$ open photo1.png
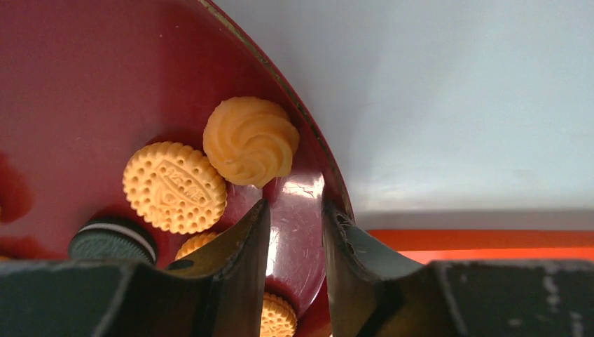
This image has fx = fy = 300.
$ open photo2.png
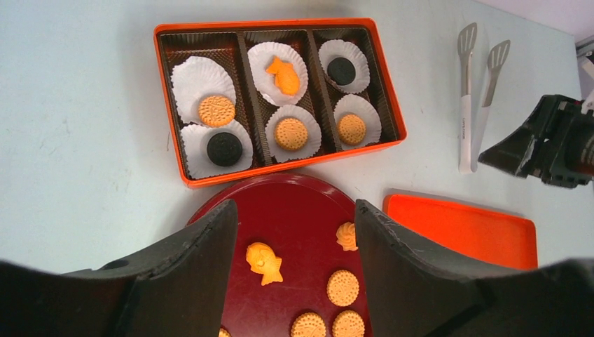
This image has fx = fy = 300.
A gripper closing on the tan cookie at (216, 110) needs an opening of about 1.9in.
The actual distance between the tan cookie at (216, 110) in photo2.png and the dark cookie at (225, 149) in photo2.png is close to 2.1in.
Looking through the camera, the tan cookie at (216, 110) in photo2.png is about 15.8in away.
